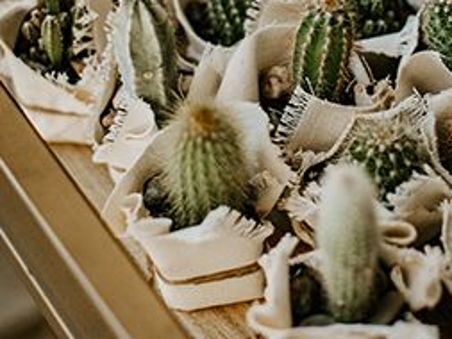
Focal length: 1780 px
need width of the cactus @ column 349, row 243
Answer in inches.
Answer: 0.8
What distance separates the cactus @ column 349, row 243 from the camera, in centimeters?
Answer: 60.5
